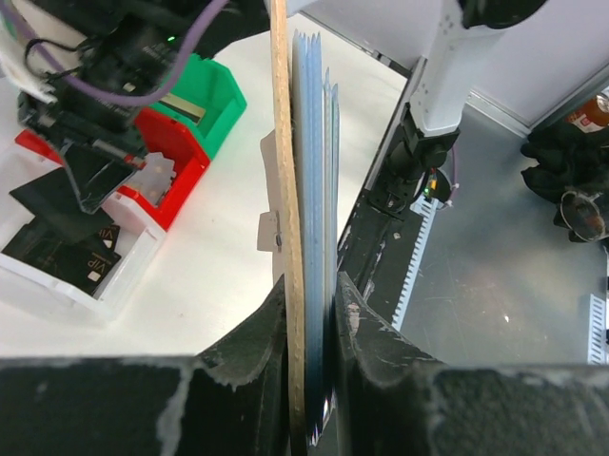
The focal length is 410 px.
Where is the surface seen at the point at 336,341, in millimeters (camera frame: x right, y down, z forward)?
(8, 29, 104)

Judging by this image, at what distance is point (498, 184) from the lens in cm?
76.9

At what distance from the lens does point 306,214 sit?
0.095 m

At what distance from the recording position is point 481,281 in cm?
66.3

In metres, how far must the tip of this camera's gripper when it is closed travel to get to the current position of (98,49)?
0.290

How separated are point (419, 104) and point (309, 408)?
517 millimetres

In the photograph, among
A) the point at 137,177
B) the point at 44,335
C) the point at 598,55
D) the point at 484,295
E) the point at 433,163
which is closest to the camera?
the point at 44,335

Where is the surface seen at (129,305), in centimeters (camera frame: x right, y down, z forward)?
(-20.5, 9.1, 49.2)

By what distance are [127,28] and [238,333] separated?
12.25 inches

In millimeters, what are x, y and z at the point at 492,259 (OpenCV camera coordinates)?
(321, 54, 690)

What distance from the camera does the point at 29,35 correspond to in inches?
12.29

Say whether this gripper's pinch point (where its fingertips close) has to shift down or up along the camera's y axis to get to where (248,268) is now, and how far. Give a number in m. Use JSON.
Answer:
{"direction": "down", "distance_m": 0.035}

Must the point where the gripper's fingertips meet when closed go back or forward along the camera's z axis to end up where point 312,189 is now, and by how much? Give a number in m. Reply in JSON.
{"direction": "back", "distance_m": 0.053}

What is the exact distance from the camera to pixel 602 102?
0.779 meters

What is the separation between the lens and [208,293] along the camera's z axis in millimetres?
524

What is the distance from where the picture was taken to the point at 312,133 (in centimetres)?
9.6

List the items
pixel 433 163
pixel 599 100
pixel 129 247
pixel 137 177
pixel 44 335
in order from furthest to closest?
1. pixel 599 100
2. pixel 433 163
3. pixel 137 177
4. pixel 129 247
5. pixel 44 335

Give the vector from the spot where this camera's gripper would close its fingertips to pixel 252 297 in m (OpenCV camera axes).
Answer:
(-0.071, 0.072, 0.390)

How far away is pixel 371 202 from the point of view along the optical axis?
65.2 cm

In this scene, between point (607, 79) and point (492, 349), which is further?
point (607, 79)

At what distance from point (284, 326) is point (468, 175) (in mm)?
735

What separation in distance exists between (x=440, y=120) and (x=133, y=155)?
0.378 m

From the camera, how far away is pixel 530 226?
2.460 feet

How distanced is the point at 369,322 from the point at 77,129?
0.332 meters

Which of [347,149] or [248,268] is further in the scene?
[347,149]

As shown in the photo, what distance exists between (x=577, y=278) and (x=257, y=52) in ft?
2.311

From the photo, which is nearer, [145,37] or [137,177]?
[145,37]
